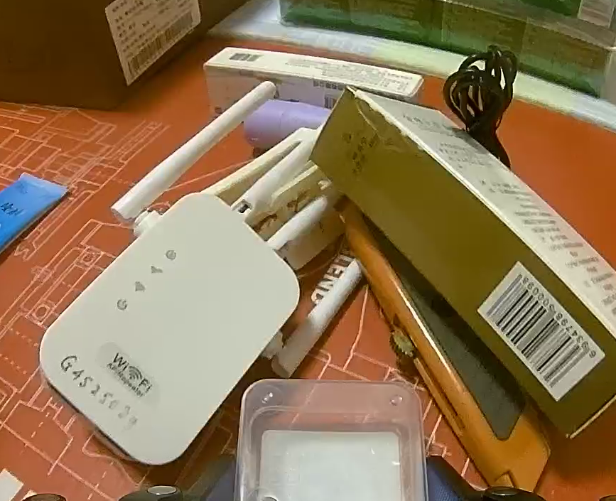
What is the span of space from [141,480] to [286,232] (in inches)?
4.31

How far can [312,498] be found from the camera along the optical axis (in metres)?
0.11

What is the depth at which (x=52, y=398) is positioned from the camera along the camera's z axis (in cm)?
19.5

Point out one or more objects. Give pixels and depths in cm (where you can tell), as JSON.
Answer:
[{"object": "orange case", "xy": [445, 374], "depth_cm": 17.4}, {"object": "white WiFi repeater", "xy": [176, 332], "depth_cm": 16.4}, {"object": "gold box", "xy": [482, 254], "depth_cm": 16.3}, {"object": "clear plastic box", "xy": [332, 488]}, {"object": "black cable", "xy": [482, 84]}]

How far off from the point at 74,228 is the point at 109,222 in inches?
0.82

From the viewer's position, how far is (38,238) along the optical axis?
263 mm

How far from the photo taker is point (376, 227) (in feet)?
0.70

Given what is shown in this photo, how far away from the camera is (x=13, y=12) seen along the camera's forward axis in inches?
12.06

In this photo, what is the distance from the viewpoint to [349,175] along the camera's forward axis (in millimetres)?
200

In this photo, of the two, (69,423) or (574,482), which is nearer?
(574,482)

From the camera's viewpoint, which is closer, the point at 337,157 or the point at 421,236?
the point at 421,236

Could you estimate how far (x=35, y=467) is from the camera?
6.86 inches

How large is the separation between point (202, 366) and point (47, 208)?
0.17 m

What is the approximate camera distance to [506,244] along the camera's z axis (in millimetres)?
156

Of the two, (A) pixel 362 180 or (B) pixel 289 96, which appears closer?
(A) pixel 362 180

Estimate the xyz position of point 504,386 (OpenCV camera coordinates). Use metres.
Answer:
(0.068, 0.045, 0.170)

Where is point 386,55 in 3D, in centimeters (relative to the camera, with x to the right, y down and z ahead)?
(5.7, -14.8, 37.7)

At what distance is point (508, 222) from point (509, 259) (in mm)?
12
